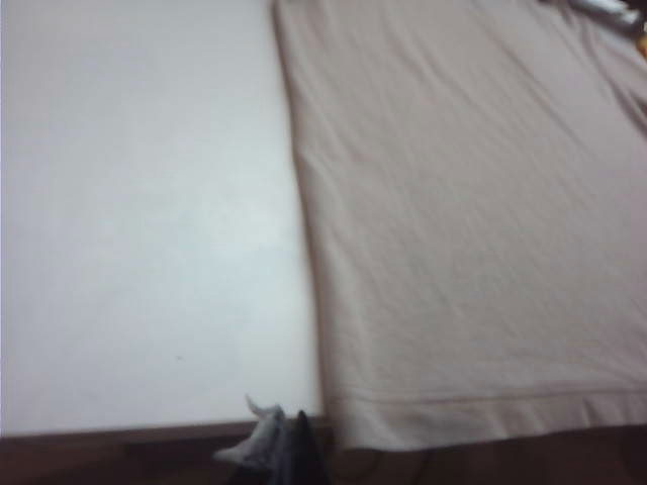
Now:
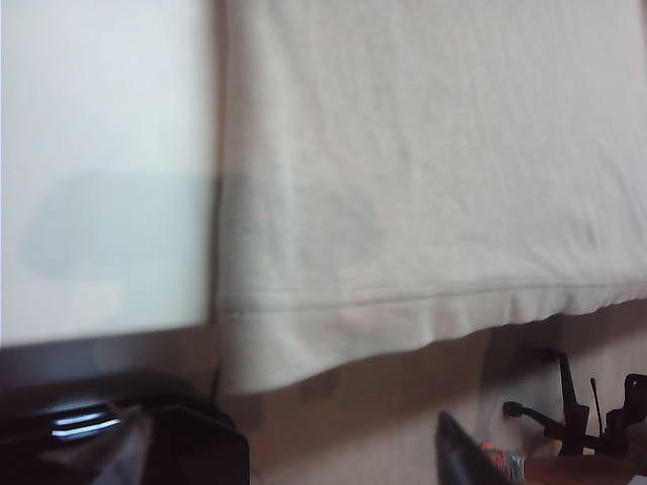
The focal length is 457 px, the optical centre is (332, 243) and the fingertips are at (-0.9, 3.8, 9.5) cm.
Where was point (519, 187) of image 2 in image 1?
[563, 312]
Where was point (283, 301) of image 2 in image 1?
[367, 395]
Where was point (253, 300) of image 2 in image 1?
[345, 391]
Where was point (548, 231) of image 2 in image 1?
[611, 345]
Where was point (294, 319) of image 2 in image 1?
[377, 408]
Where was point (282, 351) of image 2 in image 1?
[371, 426]
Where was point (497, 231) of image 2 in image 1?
[550, 347]
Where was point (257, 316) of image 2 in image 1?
[349, 401]
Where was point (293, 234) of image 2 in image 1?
[368, 356]
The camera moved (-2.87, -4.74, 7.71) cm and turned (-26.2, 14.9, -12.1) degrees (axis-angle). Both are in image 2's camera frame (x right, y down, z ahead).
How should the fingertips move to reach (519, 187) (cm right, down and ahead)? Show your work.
Match in image 1: (563, 312)
Lens distortion: small
With the camera's turn undone = (563, 312) rotated by (26.2, -14.9, 12.1) degrees = (434, 134)
Disparity in x = 434 - 519 = -85 px
Pixels from centre = 434 - 332 = 102 px
Depth = (focal length * move right - pixels from centre * move ahead) / disparity = (457 * (-2.87) - 102 * 7.71) / (-85) = (-1311.59 - 786.42) / (-85) = -2098.01 / (-85) = 24.7 cm
Right of the camera = (x - centre x) * depth / focal length = (519 - 332) * 24.7 / 457 = 10.1 cm
Down from the camera = (y - centre y) * depth / focal length = (187 - 243) * 24.7 / 457 = -3.0 cm
Offset = (right, down, depth) - fingertips = (10.1, -3.0, 24.7) - (-0.9, 3.8, 9.5) = (11.0, -6.8, 15.2) cm
Would the fingertips close on that exact spot? no
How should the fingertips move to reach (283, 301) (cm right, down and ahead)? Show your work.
Match in image 1: (367, 395)
Lens distortion: small
With the camera's turn undone = (367, 395) rotated by (26.2, -14.9, 12.1) degrees = (237, 173)
Disparity in y = 173 - 301 = -128 px
Pixels from centre = 173 - 243 = -70 px
Depth = (focal length * move down - pixels from centre * move ahead) / disparity = (457 * (-4.74) - (-70) * 7.71) / (-128) = (-2166.18 - (-539.7)) / (-128) = -1626.48 / (-128) = 12.7 cm
Right of the camera = (x - centre x) * depth / focal length = (283 - 332) * 12.7 / 457 = -1.4 cm
Down from the camera = (y - centre y) * depth / focal length = (301 - 243) * 12.7 / 457 = 1.6 cm
Offset = (right, down, depth) - fingertips = (-1.4, 1.6, 12.7) - (-0.9, 3.8, 9.5) = (-0.5, -2.2, 3.2) cm
Would the fingertips close on that exact spot? no
